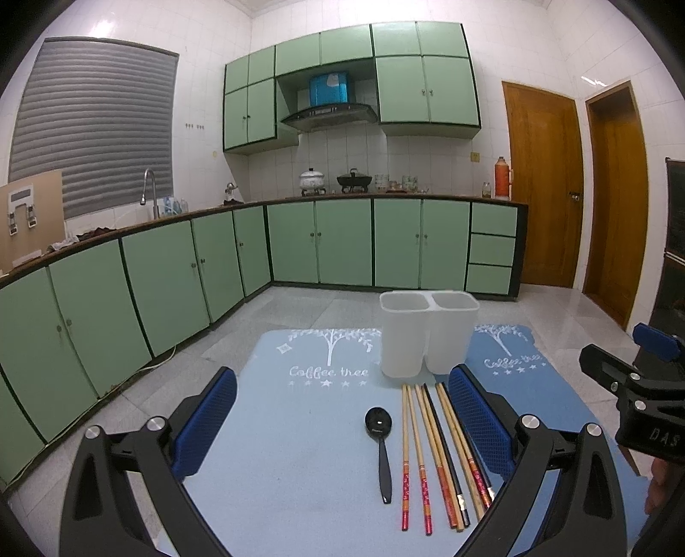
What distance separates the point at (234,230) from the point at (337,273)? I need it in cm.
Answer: 90
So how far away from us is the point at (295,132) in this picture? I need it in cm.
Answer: 227
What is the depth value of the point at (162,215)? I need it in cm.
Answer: 163
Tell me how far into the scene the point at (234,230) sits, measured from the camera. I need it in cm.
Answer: 181
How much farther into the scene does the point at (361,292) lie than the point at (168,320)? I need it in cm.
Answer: 90
